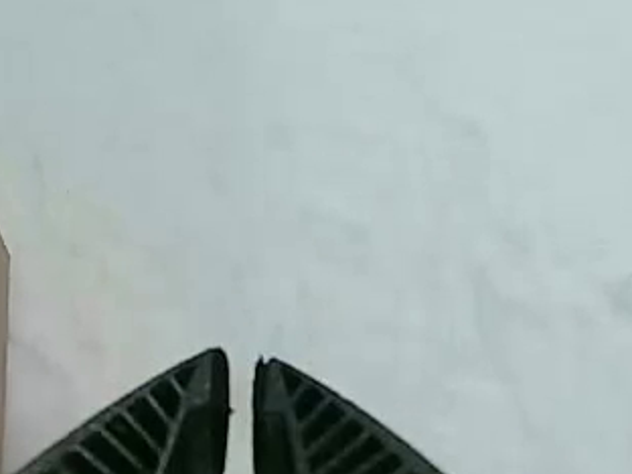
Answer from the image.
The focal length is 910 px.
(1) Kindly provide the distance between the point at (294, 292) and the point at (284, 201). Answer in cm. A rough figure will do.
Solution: 3 centimeters
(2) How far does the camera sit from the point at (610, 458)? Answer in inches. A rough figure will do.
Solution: 9 inches
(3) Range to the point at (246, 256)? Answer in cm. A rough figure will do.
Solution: 27 centimeters
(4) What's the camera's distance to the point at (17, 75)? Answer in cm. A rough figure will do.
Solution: 32 centimeters
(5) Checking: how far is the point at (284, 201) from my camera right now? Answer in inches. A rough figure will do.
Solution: 11 inches
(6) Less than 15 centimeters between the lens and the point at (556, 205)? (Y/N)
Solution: N
